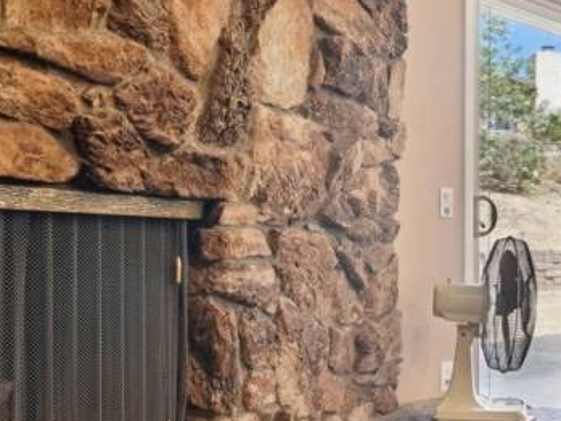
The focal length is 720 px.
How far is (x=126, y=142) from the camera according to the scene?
59.6 inches

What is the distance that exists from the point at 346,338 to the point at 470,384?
0.49 m

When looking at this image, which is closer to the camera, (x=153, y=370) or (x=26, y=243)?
(x=26, y=243)

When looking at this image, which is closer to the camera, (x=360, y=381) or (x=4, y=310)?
(x=4, y=310)

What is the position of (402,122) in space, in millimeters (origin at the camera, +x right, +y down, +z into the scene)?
(438, -311, 2609)

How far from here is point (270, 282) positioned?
6.29 ft

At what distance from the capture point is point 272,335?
1.91 m

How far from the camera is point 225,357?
178cm

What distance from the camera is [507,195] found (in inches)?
128

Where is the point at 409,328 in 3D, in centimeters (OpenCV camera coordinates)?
(47, 44, 264)

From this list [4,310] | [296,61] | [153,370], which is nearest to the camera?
[4,310]

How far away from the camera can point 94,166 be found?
4.78 ft

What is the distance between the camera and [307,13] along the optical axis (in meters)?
2.09

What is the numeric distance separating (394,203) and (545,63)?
1412mm

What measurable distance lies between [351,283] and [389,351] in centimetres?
34

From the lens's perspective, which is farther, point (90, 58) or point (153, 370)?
point (153, 370)

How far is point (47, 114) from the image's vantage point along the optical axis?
53.7 inches

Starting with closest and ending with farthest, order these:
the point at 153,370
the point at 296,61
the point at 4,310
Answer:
the point at 4,310 < the point at 153,370 < the point at 296,61

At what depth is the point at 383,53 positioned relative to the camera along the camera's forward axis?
2.43 m

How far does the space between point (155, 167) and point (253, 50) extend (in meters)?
0.47

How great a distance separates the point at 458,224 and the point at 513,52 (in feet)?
3.12

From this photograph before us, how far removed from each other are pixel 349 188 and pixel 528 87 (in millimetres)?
1523

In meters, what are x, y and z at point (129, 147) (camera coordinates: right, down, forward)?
(-0.32, -0.13, 1.53)
